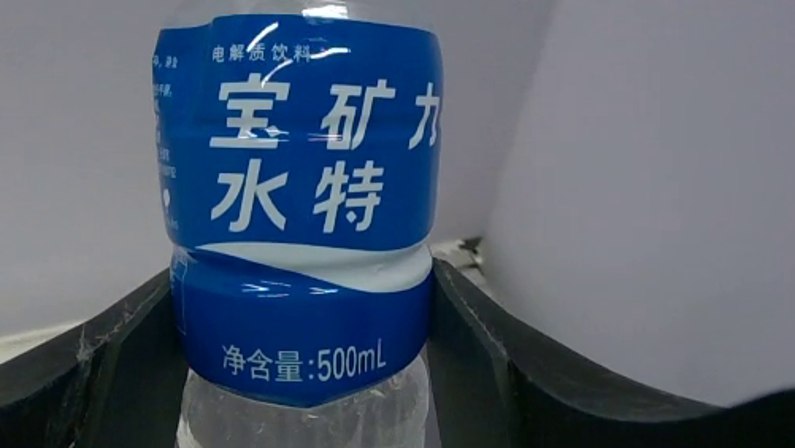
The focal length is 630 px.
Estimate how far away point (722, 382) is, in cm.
42.1
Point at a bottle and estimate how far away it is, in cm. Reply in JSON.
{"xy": [299, 64], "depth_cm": 10.2}
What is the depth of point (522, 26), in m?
0.52
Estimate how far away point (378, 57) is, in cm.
10.5
